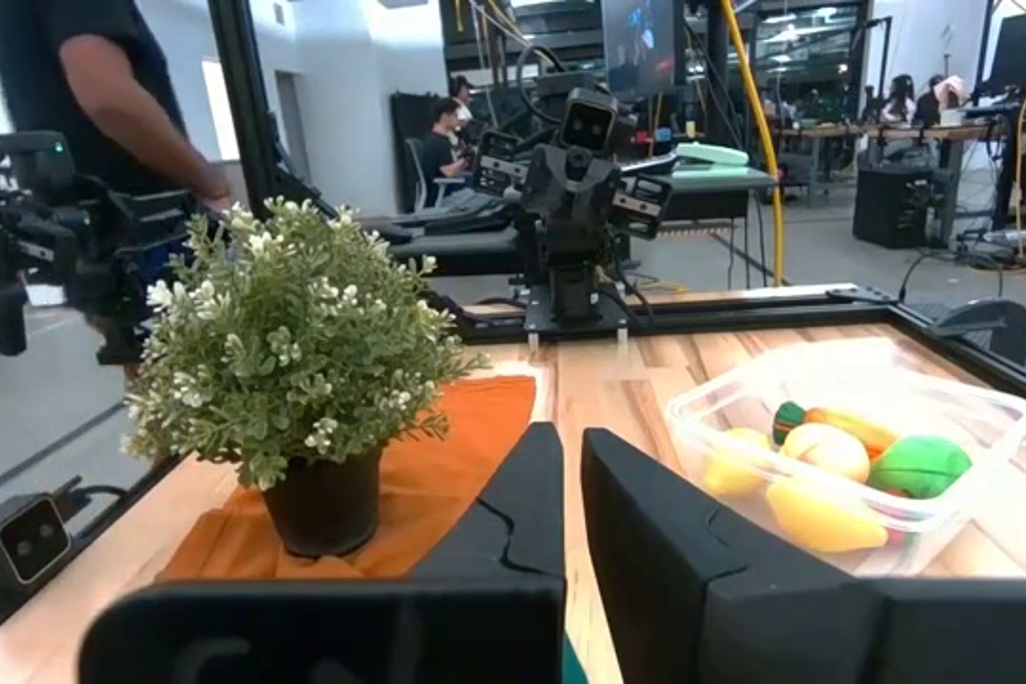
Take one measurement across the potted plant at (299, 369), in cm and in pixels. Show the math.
Actual span ~ 15.4 cm
Edge pixels: (155, 285), (409, 434)
Span in pixels = sqrt((409 - 155)**2 + (434 - 285)**2) = 294 px
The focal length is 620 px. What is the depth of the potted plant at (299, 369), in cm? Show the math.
Depth = focal length * actual span / span in pixels = 620 * 15.4 / 294 = 32.5 cm
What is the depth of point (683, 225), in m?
1.079
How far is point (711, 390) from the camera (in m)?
0.434
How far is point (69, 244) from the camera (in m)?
0.646
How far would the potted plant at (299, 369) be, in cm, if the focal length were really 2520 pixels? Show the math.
Depth = focal length * actual span / span in pixels = 2520 * 15.4 / 294 = 132.0 cm
